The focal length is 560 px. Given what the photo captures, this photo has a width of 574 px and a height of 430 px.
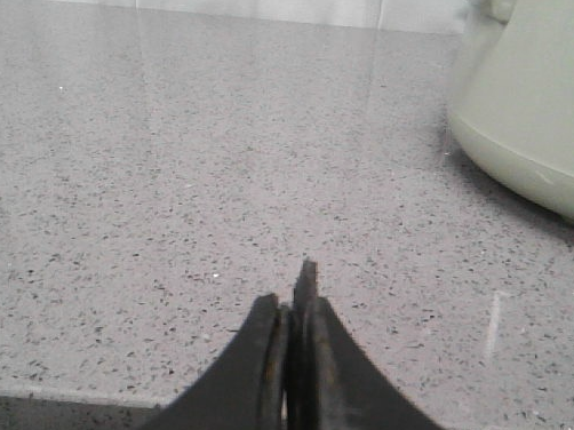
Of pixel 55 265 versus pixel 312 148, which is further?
pixel 312 148

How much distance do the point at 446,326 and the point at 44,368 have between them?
0.489ft

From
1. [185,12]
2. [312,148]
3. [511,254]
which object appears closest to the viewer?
[511,254]

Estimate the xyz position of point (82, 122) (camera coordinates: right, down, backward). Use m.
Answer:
(-0.141, -0.064, -0.392)

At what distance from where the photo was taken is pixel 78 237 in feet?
0.872

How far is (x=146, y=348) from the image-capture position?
0.673ft

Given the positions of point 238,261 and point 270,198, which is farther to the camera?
point 270,198

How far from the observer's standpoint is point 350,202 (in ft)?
1.020

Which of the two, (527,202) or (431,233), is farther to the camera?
(527,202)

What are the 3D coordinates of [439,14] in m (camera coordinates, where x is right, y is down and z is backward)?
(0.199, -0.262, -0.729)

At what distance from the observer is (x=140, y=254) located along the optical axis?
257 millimetres

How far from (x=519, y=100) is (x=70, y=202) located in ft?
0.770

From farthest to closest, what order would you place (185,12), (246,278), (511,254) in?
(185,12)
(511,254)
(246,278)

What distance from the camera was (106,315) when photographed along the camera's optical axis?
0.219 m

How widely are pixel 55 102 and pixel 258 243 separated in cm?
24.1

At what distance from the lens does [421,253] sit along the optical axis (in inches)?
10.65

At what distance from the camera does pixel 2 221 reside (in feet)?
0.899

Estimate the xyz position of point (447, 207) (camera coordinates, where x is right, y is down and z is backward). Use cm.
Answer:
(9.0, -0.4, -31.3)

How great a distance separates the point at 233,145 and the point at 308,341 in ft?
0.913

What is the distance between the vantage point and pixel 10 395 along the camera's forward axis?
184mm

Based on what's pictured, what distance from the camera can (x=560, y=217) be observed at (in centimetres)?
31.0

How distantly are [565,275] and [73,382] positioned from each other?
0.702 ft

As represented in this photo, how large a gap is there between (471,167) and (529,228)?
0.077 metres
